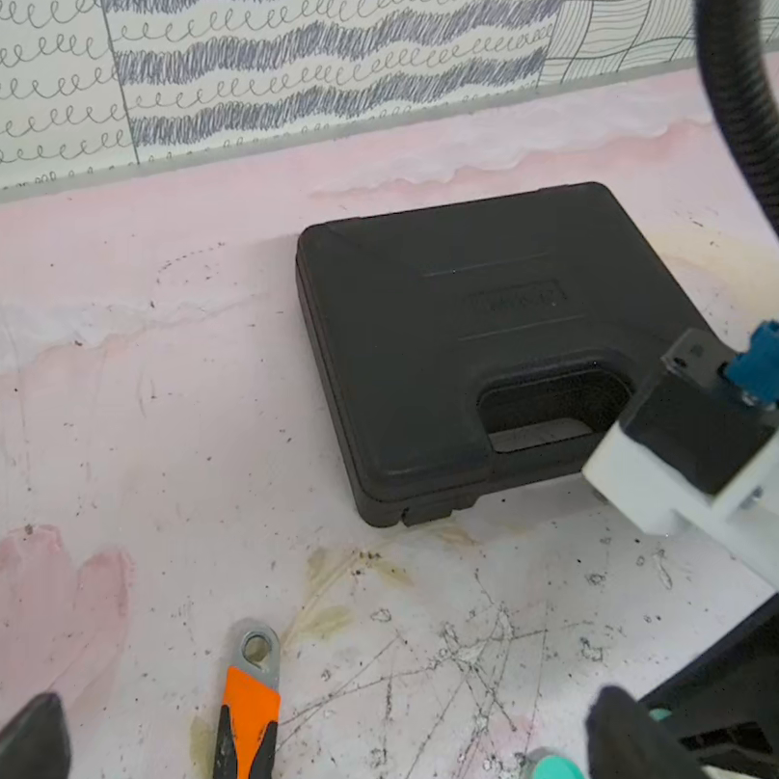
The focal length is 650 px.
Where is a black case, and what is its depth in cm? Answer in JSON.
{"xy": [492, 314], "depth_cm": 38.8}
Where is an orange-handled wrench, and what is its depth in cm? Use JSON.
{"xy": [248, 711], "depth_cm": 31.0}
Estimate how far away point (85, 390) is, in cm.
42.7
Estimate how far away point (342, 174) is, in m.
0.564
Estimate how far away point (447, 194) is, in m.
0.552
